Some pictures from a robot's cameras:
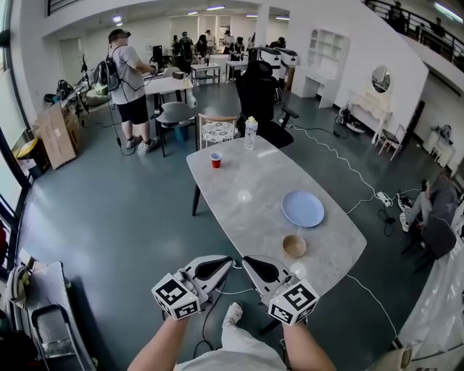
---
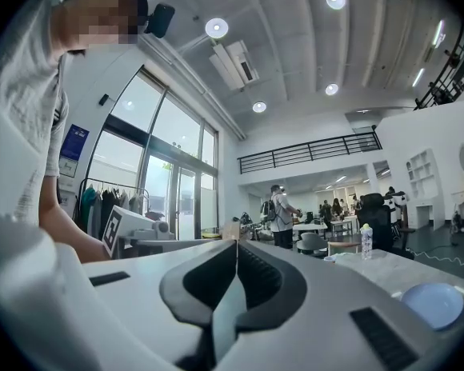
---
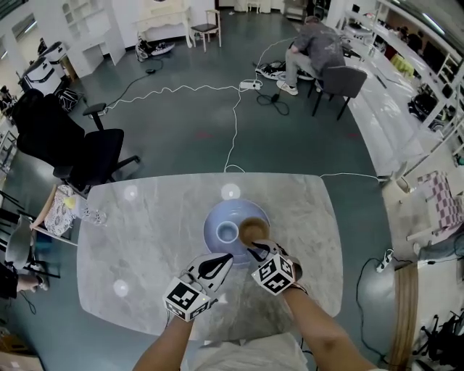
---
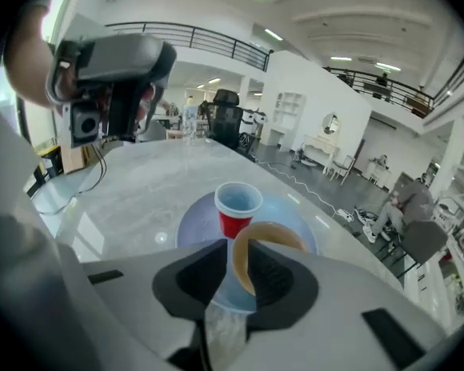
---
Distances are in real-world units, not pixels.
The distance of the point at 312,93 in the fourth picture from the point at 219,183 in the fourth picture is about 4.2 m.
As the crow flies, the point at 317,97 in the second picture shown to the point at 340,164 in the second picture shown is 3.5 m.
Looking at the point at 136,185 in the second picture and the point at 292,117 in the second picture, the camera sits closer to the point at 136,185 in the second picture.
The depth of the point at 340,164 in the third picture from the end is 3.4 m.
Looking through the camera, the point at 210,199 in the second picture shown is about 4.0 m away.
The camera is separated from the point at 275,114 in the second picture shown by 5.0 m.
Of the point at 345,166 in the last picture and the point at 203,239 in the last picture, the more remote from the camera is the point at 345,166 in the last picture.
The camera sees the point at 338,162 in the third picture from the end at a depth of 3.5 m.
